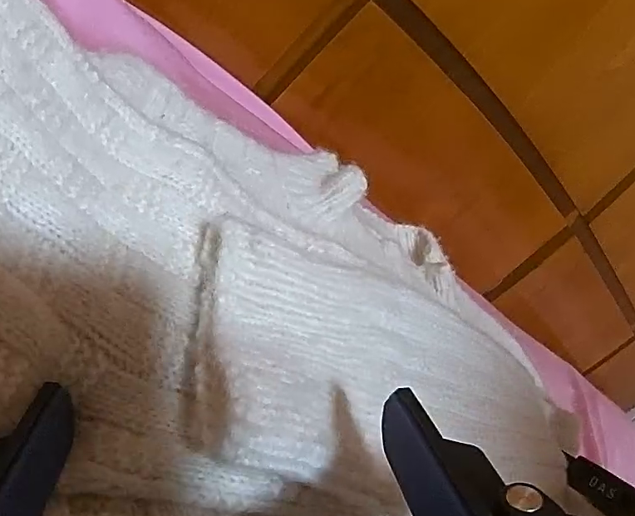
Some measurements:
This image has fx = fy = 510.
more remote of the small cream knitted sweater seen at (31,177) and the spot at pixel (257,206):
The spot at pixel (257,206).
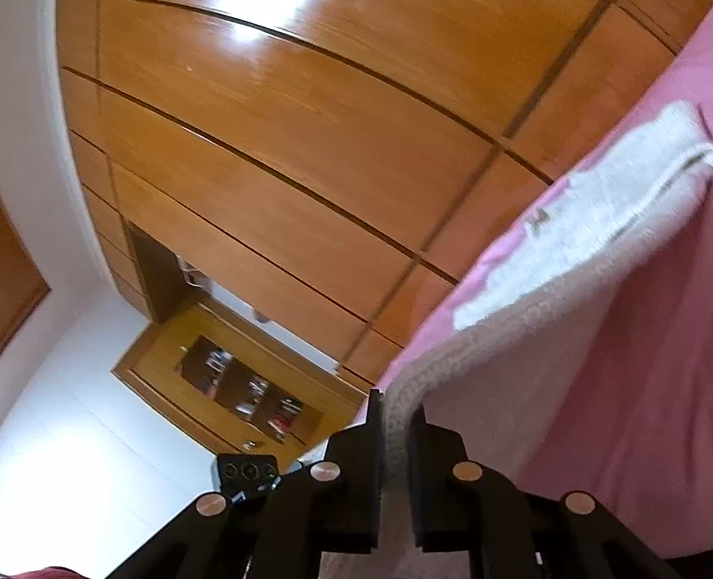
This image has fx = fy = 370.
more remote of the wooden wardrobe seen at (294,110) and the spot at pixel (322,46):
The wooden wardrobe seen at (294,110).
